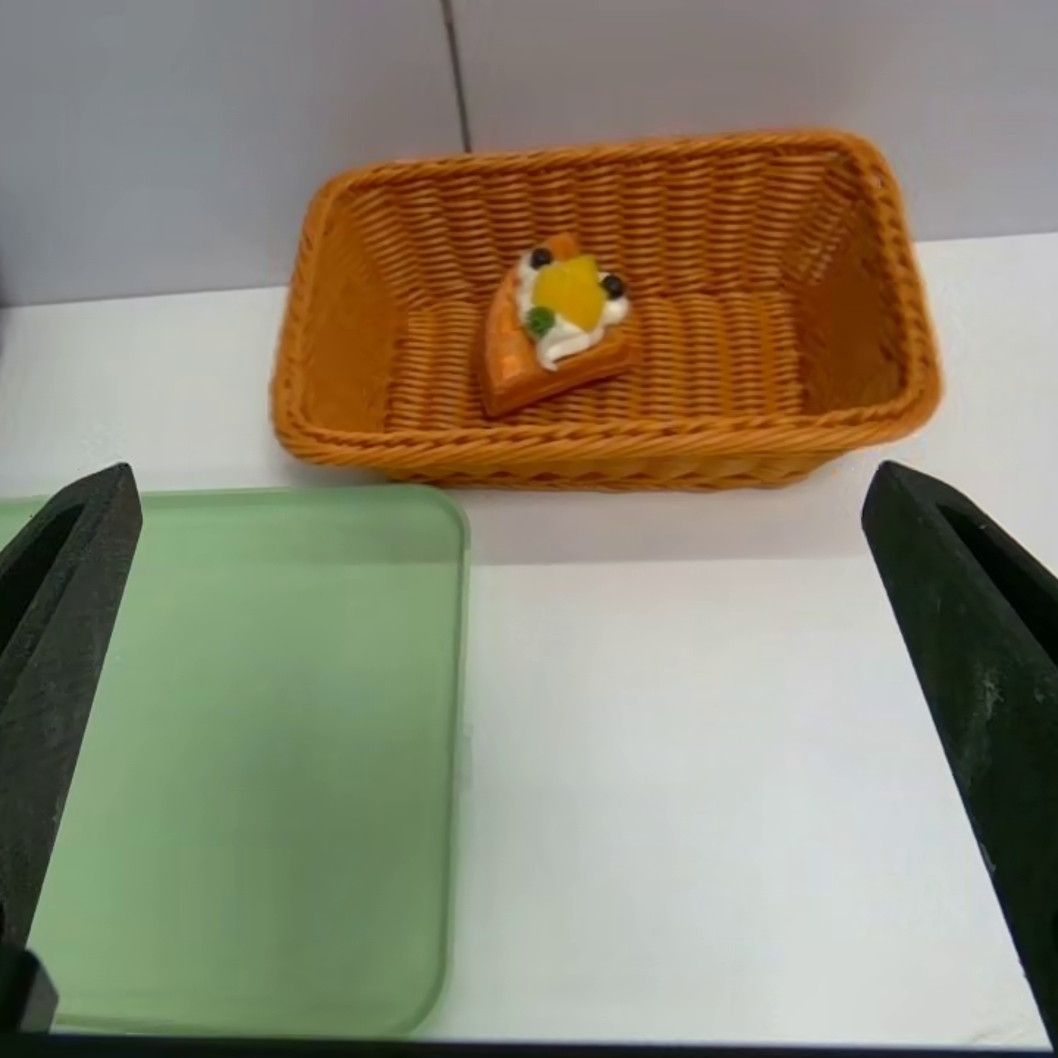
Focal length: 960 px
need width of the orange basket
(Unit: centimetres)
18.2 centimetres

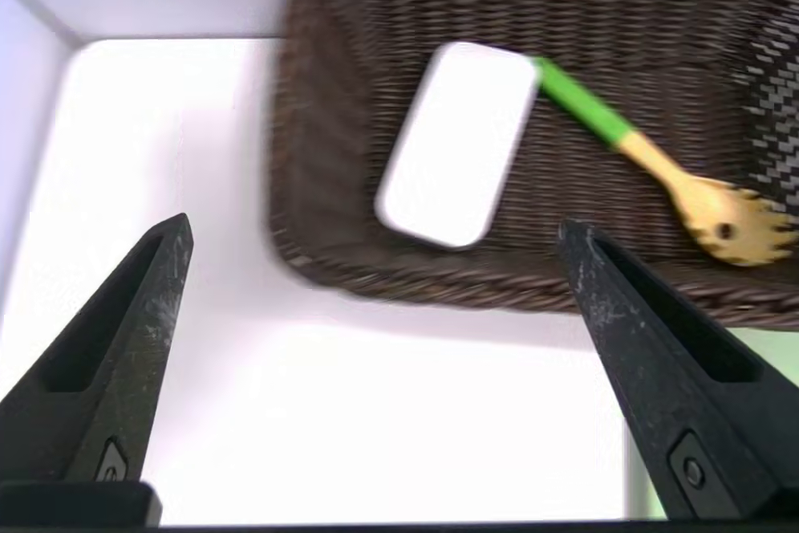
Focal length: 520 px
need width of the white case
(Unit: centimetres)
6.5 centimetres

